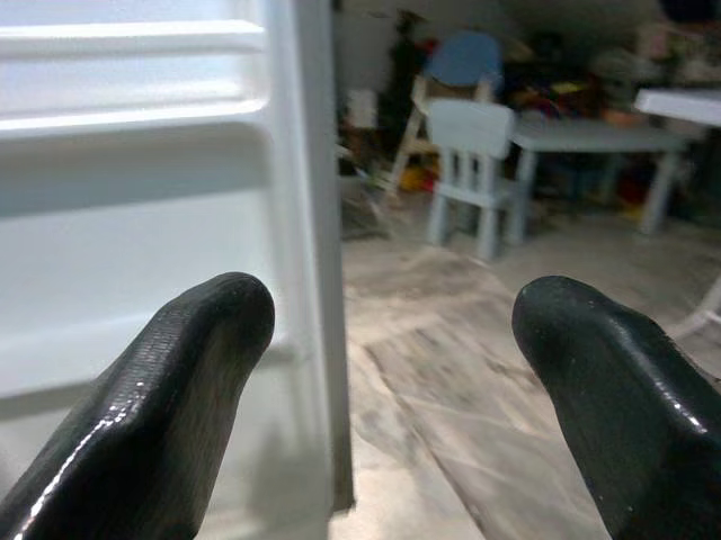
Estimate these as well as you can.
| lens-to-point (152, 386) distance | 60 millimetres |
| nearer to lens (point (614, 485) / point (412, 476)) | Point (614, 485) |
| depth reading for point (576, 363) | 81 millimetres |
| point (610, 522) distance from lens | 74 millimetres |
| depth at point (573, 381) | 82 millimetres |
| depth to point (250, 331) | 92 millimetres |
